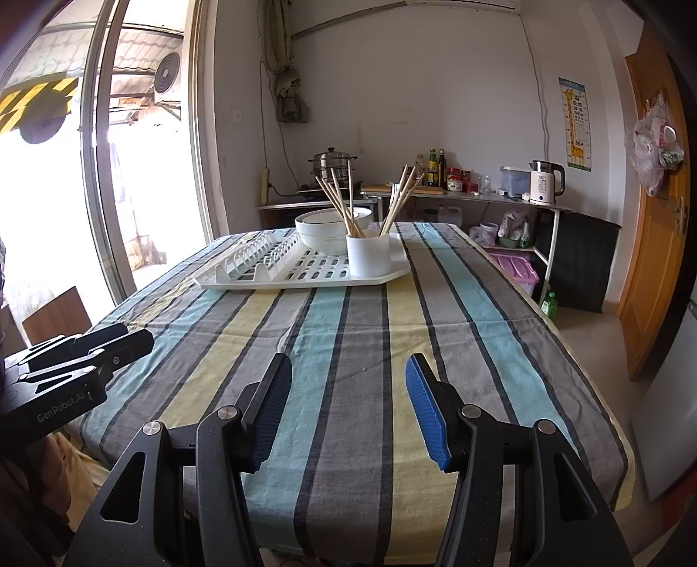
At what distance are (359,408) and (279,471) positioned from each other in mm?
82

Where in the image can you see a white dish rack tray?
[305, 277]

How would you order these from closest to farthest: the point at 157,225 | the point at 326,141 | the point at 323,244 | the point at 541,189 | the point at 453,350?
the point at 453,350 → the point at 323,244 → the point at 541,189 → the point at 326,141 → the point at 157,225

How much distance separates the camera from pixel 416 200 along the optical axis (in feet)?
5.152

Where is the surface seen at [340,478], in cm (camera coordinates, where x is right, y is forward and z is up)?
(-0.4, 14.4, -12.1)

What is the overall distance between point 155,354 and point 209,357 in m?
0.088

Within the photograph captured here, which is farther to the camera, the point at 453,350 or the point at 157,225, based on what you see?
the point at 157,225

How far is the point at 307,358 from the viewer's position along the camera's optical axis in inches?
10.26

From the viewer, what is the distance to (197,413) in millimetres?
193

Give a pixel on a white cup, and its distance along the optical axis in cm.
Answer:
[367, 254], 38.7 cm

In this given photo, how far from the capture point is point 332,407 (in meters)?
0.205

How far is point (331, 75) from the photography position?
1.436 meters

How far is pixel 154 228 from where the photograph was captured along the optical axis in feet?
8.646

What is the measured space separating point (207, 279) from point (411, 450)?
43.2 centimetres

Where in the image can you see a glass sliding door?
(143, 174)

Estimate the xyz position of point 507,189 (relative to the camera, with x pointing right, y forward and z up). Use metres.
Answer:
(0.978, 1.329, 0.623)

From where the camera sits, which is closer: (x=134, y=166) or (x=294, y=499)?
(x=294, y=499)

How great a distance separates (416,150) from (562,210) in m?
0.990

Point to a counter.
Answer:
(457, 192)

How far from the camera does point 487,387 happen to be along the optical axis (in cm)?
20.3

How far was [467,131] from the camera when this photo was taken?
4.511ft
